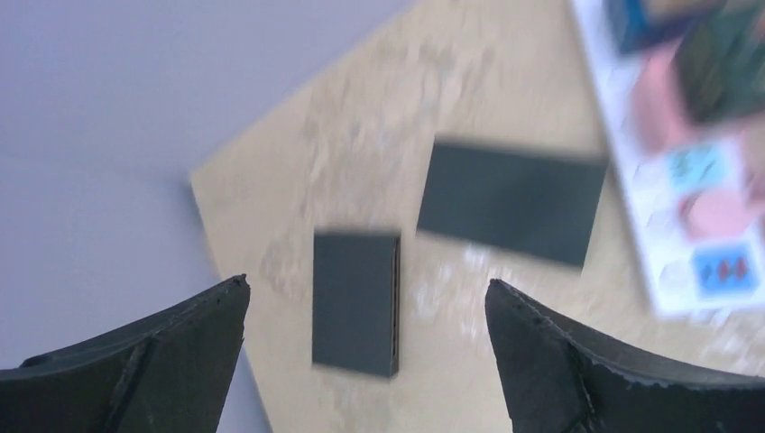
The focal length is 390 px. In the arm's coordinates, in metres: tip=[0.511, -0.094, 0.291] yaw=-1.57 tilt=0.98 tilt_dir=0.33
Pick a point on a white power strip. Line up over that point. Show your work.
White power strip: at (705, 275)
Where the gripper would land: (493, 258)
Gap right in the image ≈ 0.165 m
Gap up in the image ≈ -0.009 m
Image right, in the arm's axes = (cos(yaw), sin(yaw)) = (cos(-1.57), sin(-1.57)) = (0.001, -1.000)
Image up, in the arm's axes = (-sin(yaw), cos(yaw)) = (1.000, 0.001)
Move = gap right × image right + gap up × image up = 0.165 × (0.001, -1.000) + (-0.009) × (1.000, 0.001) = (-0.009, -0.165) m
New position = tip + move = (0.511, -0.094) + (-0.009, -0.165) = (0.502, -0.259) m
Length of the move = √((-0.009)² + (-0.165)²) = 0.165 m
Lined up before moving (within 0.02 m)? 0.165 ≥ 0.02, so no
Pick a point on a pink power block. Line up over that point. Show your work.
Pink power block: at (668, 131)
Where the gripper would land: (493, 258)
Gap right in the image ≈ 0.132 m
Gap up in the image ≈ 0.090 m
Image right, in the arm's axes = (cos(yaw), sin(yaw)) = (cos(-1.57), sin(-1.57)) = (0.001, -1.000)
Image up, in the arm's axes = (-sin(yaw), cos(yaw)) = (1.000, 0.001)
Move = gap right × image right + gap up × image up = 0.132 × (0.001, -1.000) + 0.090 × (1.000, 0.001) = (0.090, -0.132) m
New position = tip + move = (0.511, -0.094) + (0.090, -0.132) = (0.601, -0.226) m
Length of the move = √(0.090² + (-0.132)²) = 0.160 m
Lined up before moving (within 0.02 m)? 0.160 ≥ 0.02, so no
